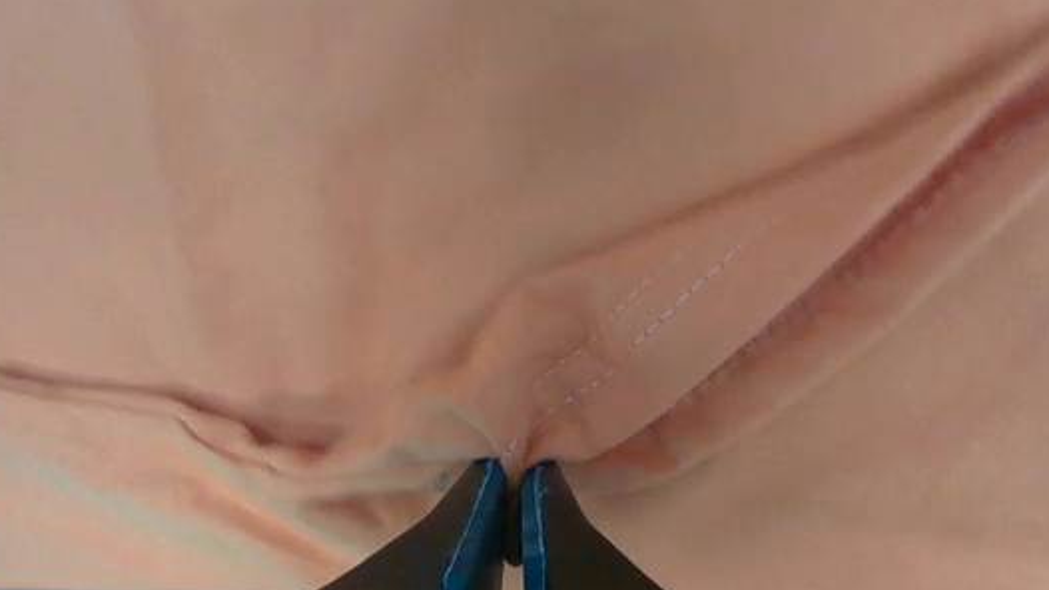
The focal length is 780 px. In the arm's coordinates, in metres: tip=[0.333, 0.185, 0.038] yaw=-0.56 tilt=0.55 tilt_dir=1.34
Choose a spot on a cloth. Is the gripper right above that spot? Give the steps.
Cloth: pixel (762, 212)
Where the gripper would land: (538, 429)
Offset right in the picture ≈ 0.041 m
Offset up in the picture ≈ 0.047 m
Picture right, in the arm's axes = (cos(yaw), sin(yaw)) = (cos(-0.56), sin(-0.56)) = (0.847, -0.531)
Picture up, in the arm's axes = (-sin(yaw), cos(yaw)) = (0.531, 0.847)
Move = offset right · picture right + offset up · picture up = 0.041 · (0.847, -0.531) + 0.047 · (0.531, 0.847) = (0.060, 0.018) m
Goal = tip + move = (0.333, 0.185) + (0.060, 0.018) = (0.393, 0.203) m
Distance to move = √(0.060² + 0.018²) = 0.063 m
Lined up (within 0.02 m)? 0.063 ≥ 0.02, so no
